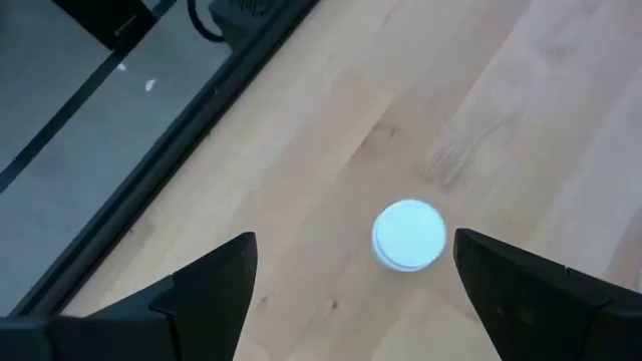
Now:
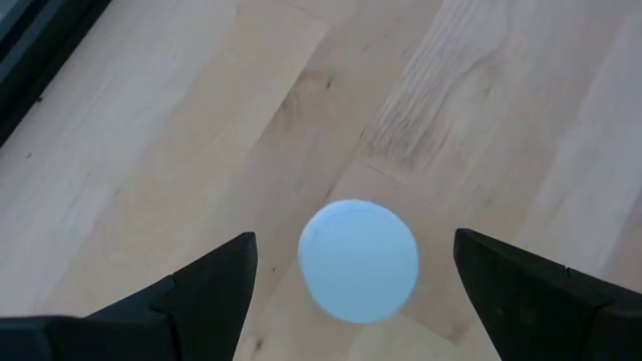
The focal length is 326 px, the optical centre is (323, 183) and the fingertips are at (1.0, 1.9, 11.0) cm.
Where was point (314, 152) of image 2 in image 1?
[381, 177]
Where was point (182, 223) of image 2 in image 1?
[288, 217]
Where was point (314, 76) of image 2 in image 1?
[382, 128]
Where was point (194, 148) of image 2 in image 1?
[299, 171]
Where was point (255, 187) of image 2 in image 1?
[340, 196]
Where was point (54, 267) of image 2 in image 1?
[207, 241]
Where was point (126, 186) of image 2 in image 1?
[254, 193]
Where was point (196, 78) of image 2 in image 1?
[302, 127]
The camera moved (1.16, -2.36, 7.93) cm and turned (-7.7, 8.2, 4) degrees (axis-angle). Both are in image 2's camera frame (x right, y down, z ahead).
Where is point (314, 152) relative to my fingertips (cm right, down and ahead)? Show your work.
Match in image 1: (381, 177)
Lens distortion: small
Corrected for the turn = (381, 177) rotated by (7.7, -8.2, -4) degrees = (332, 131)
Disparity in y = 131 - 152 = -21 px
Pixels from centre = 131 - 183 = -52 px
Depth = (focal length × move down - pixels from centre × move ahead) / disparity = (326 × (-2.36) - (-52) × 7.93) / (-21) = (-769.36 - (-412.36)) / (-21) = -357 / (-21) = 17.0 cm
Right of the camera = (x - centre x) × depth / focal length = (314 - 323) × 17.0 / 326 = -0.5 cm
Down from the camera = (y - centre y) × depth / focal length = (152 - 183) × 17.0 / 326 = -1.6 cm
Offset = (right, down, depth) - fingertips = (-0.5, -1.6, 17.0) - (1.0, 1.9, 11.0) = (-1.5, -3.5, 6.0) cm
Between the fingers? no
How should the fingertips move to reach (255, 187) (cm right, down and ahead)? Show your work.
Match in image 1: (340, 196)
Lens distortion: small
Corrected for the turn = (340, 196) rotated by (7.7, -8.2, -4) degrees = (293, 152)
Disparity in x = 293 - 255 = 38 px
Pixels from centre = 293 - 323 = -30 px
Depth = (focal length × move right - pixels from centre × move ahead) / disparity = (326 × 1.16 - (-30) × 7.93) / 38 = (378.16 - (-237.9)) / 38 = 616.06 / 38 = 16.2 cm
Right of the camera = (x - centre x) × depth / focal length = (255 - 323) × 16.2 / 326 = -3.4 cm
Down from the camera = (y - centre y) × depth / focal length = (187 - 183) × 16.2 / 326 = 0.2 cm
Offset = (right, down, depth) - fingertips = (-3.4, 0.2, 16.2) - (1.0, 1.9, 11.0) = (-4.4, -1.7, 5.2) cm
Between the fingers? no
